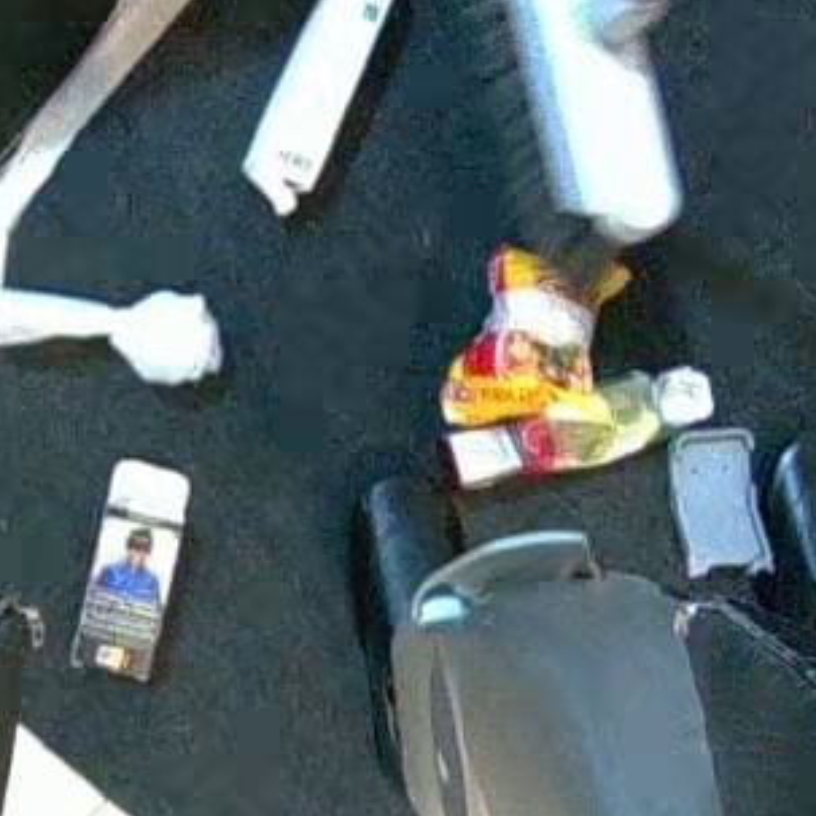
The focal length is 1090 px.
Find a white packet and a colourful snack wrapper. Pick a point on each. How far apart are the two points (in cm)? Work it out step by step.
White packet: at (332, 63), depth ≈ 59.8 cm
Colourful snack wrapper: at (537, 370), depth ≈ 60.8 cm
Difference across the image ≈ 20.3 cm
Depth difference = 60.8 − 59.8 = 1.0 cm
Distance = √(difference across the image² + depth difference²) = √(20.3² + 1.0²) = 20.3 cm
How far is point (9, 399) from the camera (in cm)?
64.5
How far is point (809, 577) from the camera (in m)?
0.628
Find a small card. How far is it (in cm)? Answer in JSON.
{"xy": [133, 607], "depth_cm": 63.7}
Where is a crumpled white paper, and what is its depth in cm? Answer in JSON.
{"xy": [109, 327], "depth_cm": 62.1}
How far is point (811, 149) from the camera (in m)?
0.637
